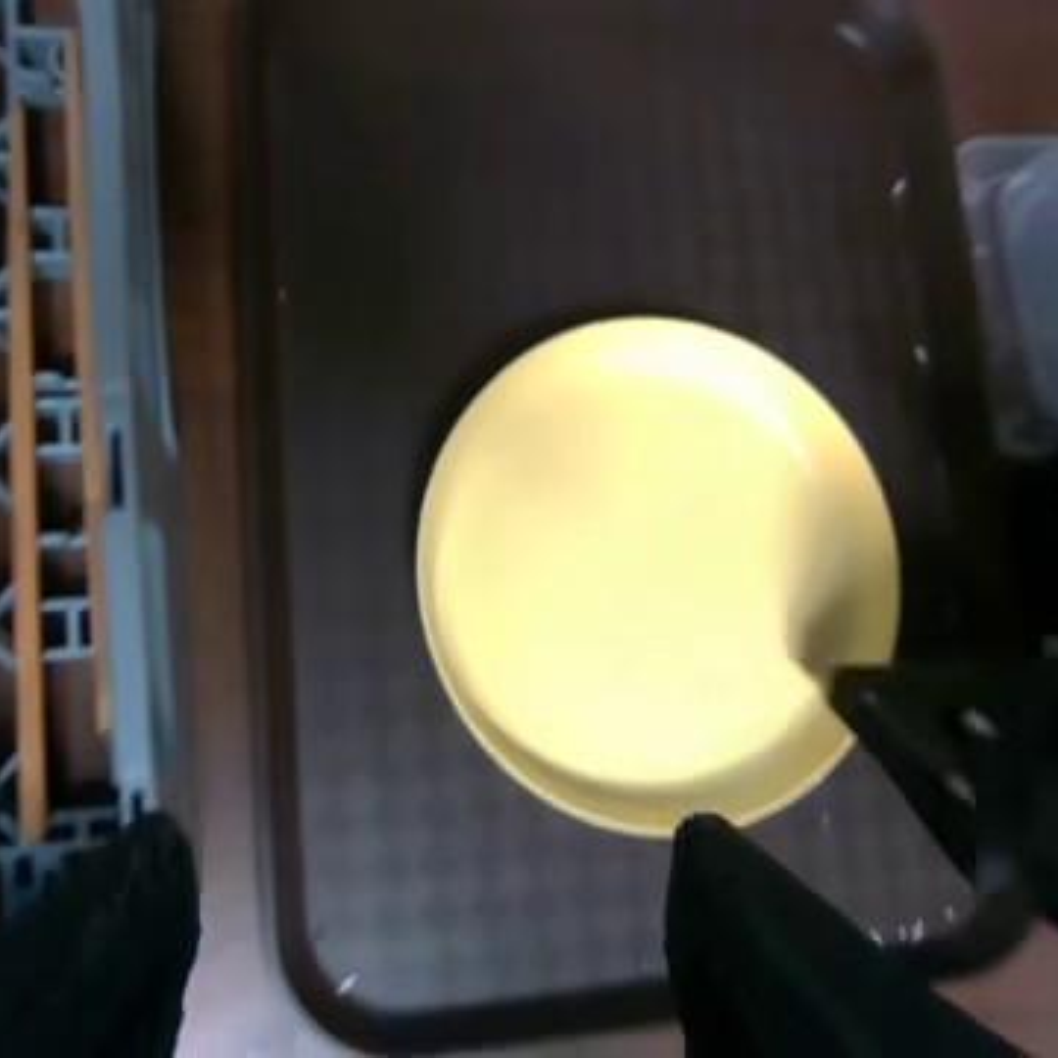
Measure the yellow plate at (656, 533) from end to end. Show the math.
Real size ≈ 19.1 cm
Edge pixels: (658, 321), (658, 833)
Apparent size = 833 - 321 = 512 px
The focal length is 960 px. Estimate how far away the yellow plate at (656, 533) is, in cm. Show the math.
Distance from the camera = focal length · real size / apparent size = 960 · 19.1 / 512 = 35.8 cm
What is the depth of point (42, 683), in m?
0.31
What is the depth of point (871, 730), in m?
0.32
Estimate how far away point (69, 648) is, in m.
0.31
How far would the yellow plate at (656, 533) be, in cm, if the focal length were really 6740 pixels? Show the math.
Distance from the camera = focal length · real size / apparent size = 6740 · 19.1 / 512 = 251.4 cm
